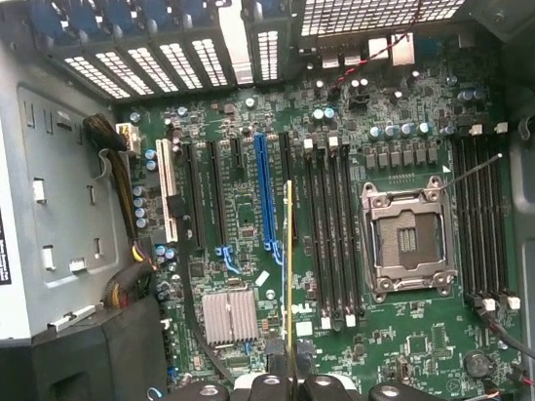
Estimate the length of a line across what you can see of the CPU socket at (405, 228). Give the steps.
True size ≈ 8.3 cm
Opposite edges: (402, 191), (412, 289)
Size in pixels = √((412 − 402)² + (289 − 191)²) = 99 px
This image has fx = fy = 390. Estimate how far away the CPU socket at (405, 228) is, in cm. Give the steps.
Depth = focal length × true size / size in pixels = 390 × 8.3 / 99 = 32.7 cm
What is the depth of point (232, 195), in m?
0.33
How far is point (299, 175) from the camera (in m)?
0.33
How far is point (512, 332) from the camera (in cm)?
32.9
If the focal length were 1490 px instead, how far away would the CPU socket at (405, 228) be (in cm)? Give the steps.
Depth = focal length × true size / size in pixels = 1490 × 8.3 / 99 = 124.9 cm
